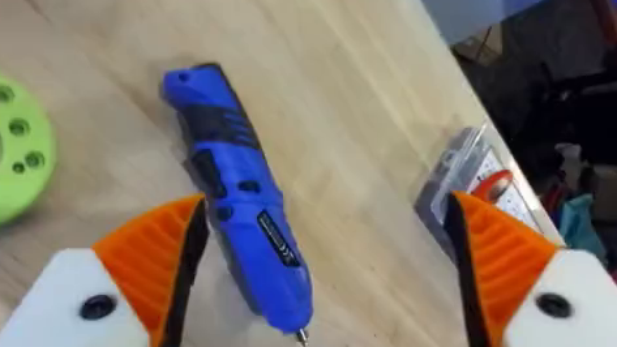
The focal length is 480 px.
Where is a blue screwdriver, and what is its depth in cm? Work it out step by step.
Position in the image: (239, 222)
Edges: (191, 68), (296, 332)
Span in the image = √((296 - 191)² + (332 - 68)²) = 284 px
Real span ≈ 20.2 cm
Distance = focal length · real span / span in the image = 480 · 20.2 / 284 = 34.1 cm
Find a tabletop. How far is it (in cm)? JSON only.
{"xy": [341, 95], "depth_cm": 43.5}
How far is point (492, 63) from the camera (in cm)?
200.7
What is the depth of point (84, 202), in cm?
29.8
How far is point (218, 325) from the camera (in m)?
0.35
